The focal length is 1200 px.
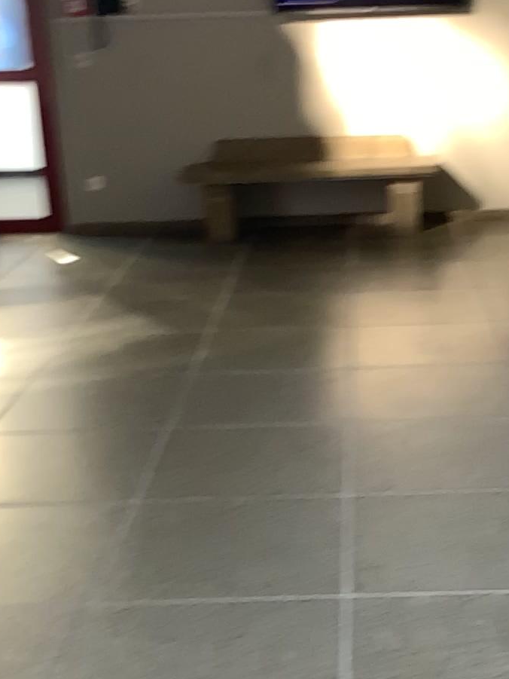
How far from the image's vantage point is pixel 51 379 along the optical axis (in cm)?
504

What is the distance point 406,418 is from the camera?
4.36 metres

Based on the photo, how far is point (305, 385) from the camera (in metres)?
4.78

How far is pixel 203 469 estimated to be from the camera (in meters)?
4.02

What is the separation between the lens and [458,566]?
324cm

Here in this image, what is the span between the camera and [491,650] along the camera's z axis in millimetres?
2806

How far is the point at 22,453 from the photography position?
4.27m

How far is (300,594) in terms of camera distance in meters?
3.15
